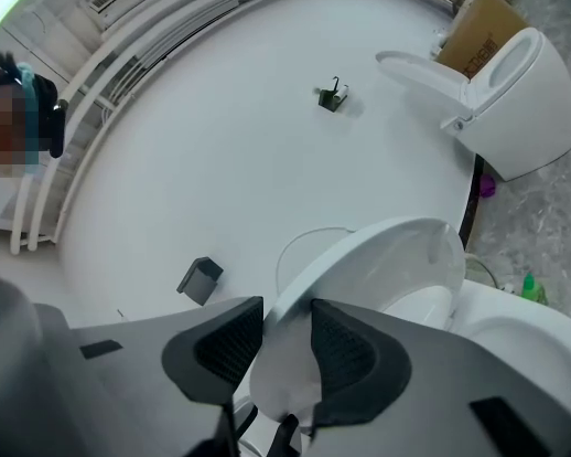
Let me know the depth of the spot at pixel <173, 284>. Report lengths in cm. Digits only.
74.8

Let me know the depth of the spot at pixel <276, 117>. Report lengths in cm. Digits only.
79.0

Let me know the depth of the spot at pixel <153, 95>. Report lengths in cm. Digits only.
88.6

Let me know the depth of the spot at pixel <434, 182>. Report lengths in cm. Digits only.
70.5

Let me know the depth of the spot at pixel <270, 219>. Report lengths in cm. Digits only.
74.5

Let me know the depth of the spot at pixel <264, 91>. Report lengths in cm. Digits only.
81.2

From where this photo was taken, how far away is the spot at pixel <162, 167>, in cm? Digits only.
80.9

